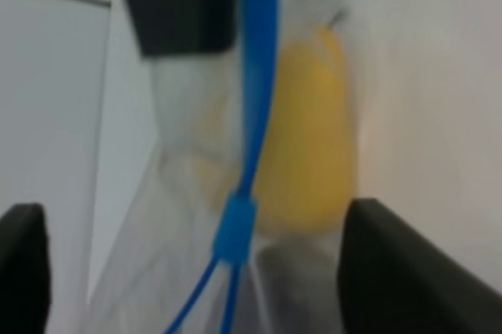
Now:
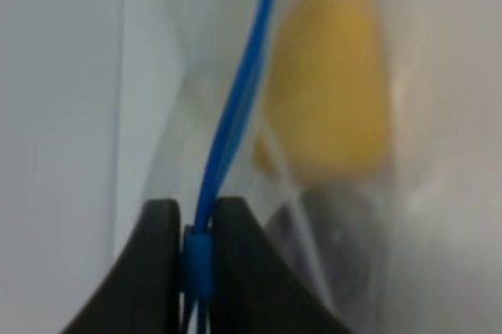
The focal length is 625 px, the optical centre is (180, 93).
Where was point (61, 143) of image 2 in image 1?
[35, 196]
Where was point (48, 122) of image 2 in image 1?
[22, 174]
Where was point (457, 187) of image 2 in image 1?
hidden
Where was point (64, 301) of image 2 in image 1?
out of view
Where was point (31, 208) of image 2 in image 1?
hidden
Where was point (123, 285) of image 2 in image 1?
on the gripper
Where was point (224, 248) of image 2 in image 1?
on the gripper
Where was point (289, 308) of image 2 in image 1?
on the gripper
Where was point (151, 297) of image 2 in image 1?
on the gripper
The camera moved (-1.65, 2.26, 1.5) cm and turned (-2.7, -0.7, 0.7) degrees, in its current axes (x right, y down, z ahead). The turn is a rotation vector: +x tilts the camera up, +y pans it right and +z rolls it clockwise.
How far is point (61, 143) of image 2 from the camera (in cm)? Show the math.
Match in image 1: (35, 196)
Lens distortion: small
With the camera's turn undone = (35, 196) rotated by (2.7, 0.7, -0.7) degrees = (45, 167)
Disparity in y = 167 - 143 = 24 px
Pixels from centre = 167 - 93 = 74 px
Depth = (focal length * move down - pixels from centre * move ahead) / disparity = (625 * 2.26 - 74 * 1.5) / 24 = (1412.5 - 111) / 24 = 1301.5 / 24 = 54.2 cm
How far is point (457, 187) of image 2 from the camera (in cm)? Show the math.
Match in image 1: hidden, so can't triangulate
Depth by eye ≈ 28.1 cm
